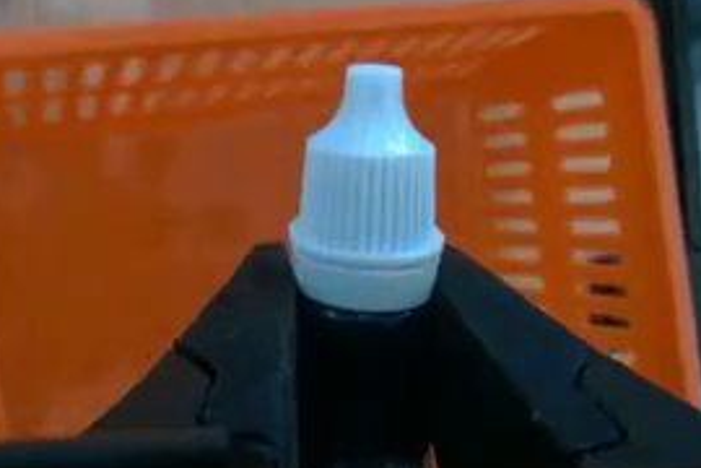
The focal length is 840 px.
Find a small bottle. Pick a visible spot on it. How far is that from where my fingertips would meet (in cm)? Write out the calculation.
Where the fingertips would meet: at (359, 275), depth: about 11.0 cm
Small bottle: at (364, 237), depth: about 8.8 cm
Forward = object depth - fingertip depth = 8.8 - 11.0 = -2.2 cm
Right of the fingertips: about -0.1 cm
Down from the fingertips: about -0.8 cm
Distance = sqrt(forward^2 + right^2 + down^2) = sqrt((-2.2)^2 + (-0.1)^2 + (-0.8)^2) = 2.3 cm
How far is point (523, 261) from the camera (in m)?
0.204
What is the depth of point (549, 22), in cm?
16.8
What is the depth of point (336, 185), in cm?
9.0
